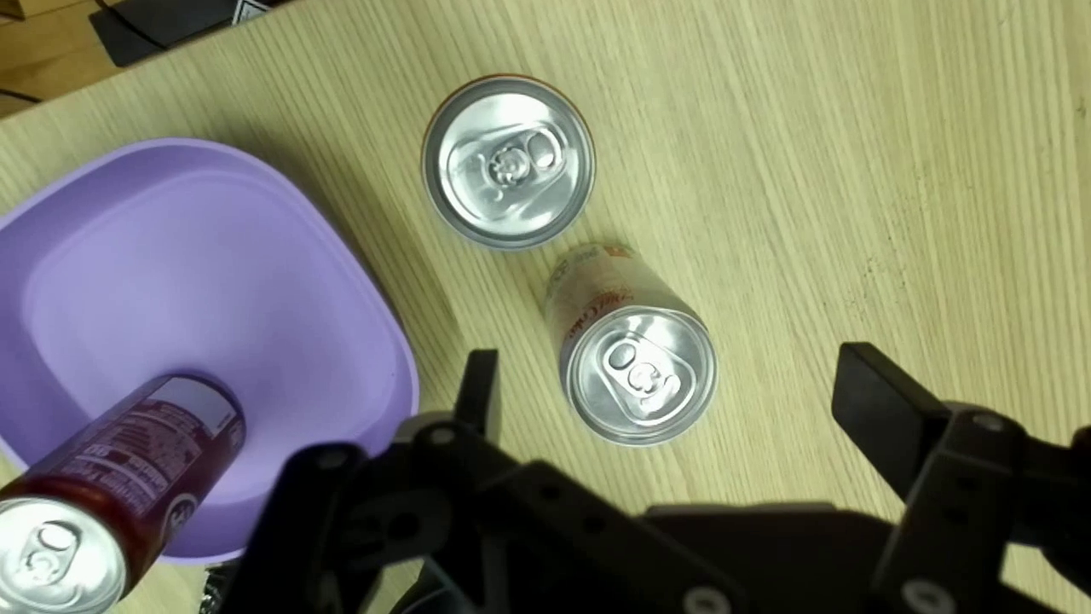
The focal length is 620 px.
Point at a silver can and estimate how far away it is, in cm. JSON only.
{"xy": [631, 333], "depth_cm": 21.3}
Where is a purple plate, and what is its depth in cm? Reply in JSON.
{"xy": [180, 269], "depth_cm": 29.5}
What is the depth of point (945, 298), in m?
0.332
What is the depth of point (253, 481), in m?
0.327
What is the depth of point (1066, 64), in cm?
30.3
